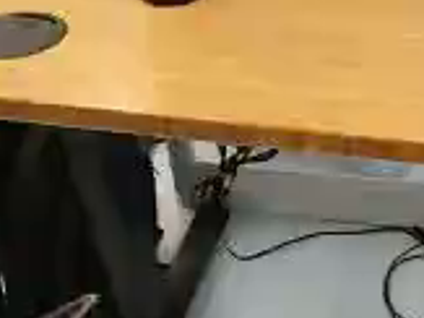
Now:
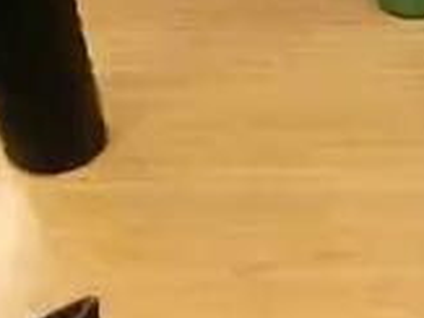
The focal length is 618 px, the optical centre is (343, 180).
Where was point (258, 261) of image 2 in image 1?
[296, 62]
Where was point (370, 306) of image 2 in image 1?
[365, 91]
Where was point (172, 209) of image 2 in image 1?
[245, 32]
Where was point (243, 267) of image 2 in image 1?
[285, 64]
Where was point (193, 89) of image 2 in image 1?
out of view
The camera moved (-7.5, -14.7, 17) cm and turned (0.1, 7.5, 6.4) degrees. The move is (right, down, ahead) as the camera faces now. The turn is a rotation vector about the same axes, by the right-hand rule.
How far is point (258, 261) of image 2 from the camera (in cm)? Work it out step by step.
Match in image 1: (296, 62)
Lens distortion: small
Corrected for the turn = (296, 62) rotated by (-0.1, -7.5, -6.4) degrees = (200, 71)
Shift in y = 71 - 261 = -190 px
Pixels from centre = 71 - 180 = -109 px
Depth = (focal length · move down - pixels from centre · move ahead) / shift = (618 · (-14.7) - (-109) · 17) / (-190) = (-9084.6 - (-1853)) / (-190) = -7231.6 / (-190) = 38.1 cm
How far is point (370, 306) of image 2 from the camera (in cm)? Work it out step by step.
Match in image 1: (365, 91)
Lens distortion: small
Corrected for the turn = (365, 91) rotated by (-0.1, -7.5, -6.4) degrees = (274, 94)
Shift in y = 94 - 306 = -212 px
Pixels from centre = 94 - 180 = -86 px
Depth = (focal length · move down - pixels from centre · move ahead) / shift = (618 · (-14.7) - (-86) · 17) / (-212) = (-9084.6 - (-1462)) / (-212) = -7622.6 / (-212) = 36.0 cm
